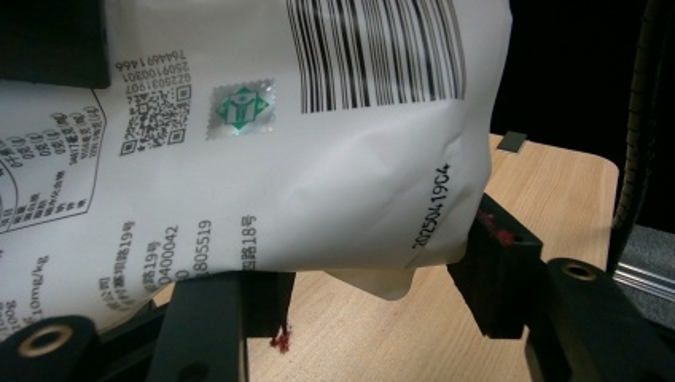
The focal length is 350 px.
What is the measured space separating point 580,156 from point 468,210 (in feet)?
1.094

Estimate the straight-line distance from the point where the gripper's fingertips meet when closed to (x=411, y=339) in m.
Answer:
0.110

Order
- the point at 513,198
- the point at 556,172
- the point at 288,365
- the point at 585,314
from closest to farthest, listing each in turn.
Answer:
the point at 585,314, the point at 288,365, the point at 513,198, the point at 556,172

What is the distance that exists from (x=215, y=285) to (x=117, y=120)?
38mm

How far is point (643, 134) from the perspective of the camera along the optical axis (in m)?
0.196

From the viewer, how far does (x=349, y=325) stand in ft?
0.651

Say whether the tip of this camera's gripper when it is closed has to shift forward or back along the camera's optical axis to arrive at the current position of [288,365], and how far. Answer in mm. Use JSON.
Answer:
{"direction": "forward", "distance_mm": 67}

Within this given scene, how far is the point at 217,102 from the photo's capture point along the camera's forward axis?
0.064 m

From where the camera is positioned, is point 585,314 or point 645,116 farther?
point 645,116

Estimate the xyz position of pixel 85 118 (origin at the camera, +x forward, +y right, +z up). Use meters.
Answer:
(0.065, -0.048, 0.014)

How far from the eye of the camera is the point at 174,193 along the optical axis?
0.202ft

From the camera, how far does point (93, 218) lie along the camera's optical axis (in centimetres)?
6.2

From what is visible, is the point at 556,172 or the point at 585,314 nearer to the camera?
the point at 585,314

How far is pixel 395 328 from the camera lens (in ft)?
0.640

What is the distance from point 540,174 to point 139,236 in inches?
13.03

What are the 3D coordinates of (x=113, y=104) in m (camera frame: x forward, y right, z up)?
(0.066, -0.043, 0.017)

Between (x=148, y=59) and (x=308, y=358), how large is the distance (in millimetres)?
165

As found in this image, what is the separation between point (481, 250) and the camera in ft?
0.248

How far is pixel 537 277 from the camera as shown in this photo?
0.230 feet

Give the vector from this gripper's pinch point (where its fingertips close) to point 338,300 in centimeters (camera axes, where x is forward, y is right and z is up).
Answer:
(10.0, -0.9, -6.0)

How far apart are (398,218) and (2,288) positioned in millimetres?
68

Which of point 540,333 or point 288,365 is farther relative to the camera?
point 288,365

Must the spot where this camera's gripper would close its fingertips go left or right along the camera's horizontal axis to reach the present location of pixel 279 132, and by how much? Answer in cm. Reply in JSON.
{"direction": "left", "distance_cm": 2.0}

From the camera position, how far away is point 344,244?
62 millimetres

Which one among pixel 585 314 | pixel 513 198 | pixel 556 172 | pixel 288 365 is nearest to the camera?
pixel 585 314

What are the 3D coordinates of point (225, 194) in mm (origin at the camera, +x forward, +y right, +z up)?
(60, -19, -1)
